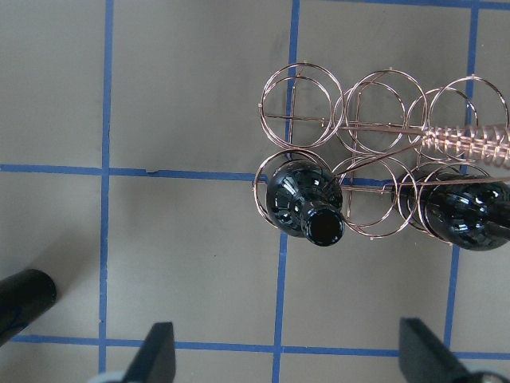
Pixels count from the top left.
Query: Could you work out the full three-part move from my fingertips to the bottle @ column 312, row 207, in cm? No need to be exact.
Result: 3 centimeters to the right, 3 centimeters up, 11 centimeters forward
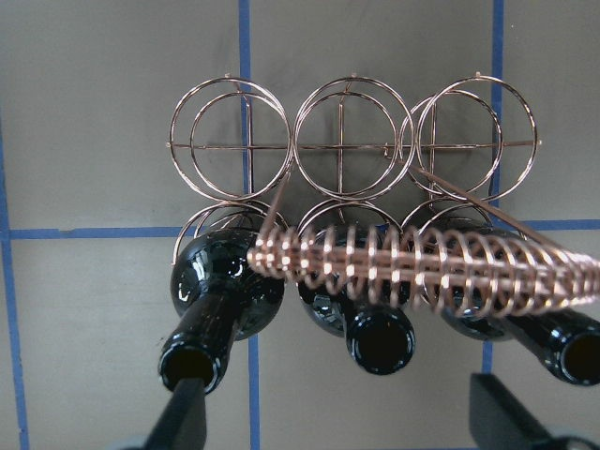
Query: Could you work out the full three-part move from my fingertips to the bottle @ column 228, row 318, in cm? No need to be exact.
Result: 5 centimeters to the left, 1 centimeter up, 5 centimeters forward
